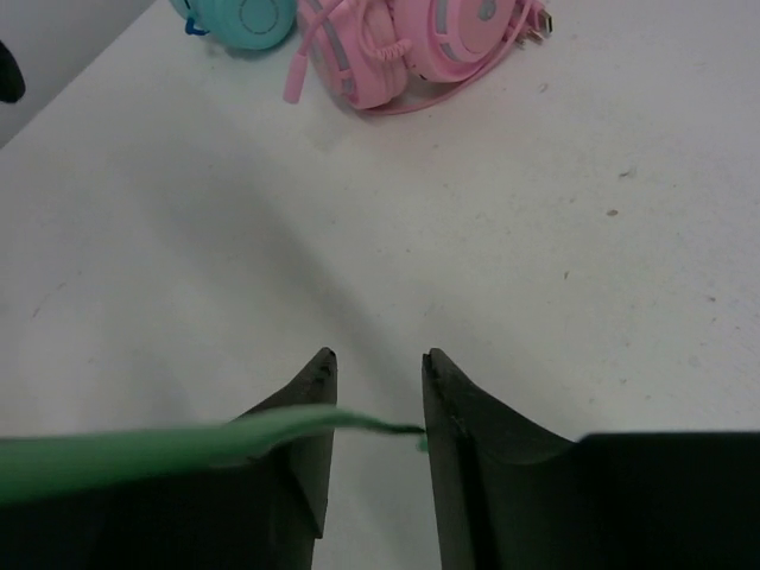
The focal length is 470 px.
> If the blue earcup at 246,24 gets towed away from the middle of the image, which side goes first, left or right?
left
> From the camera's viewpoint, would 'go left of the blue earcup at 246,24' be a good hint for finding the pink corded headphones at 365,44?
no
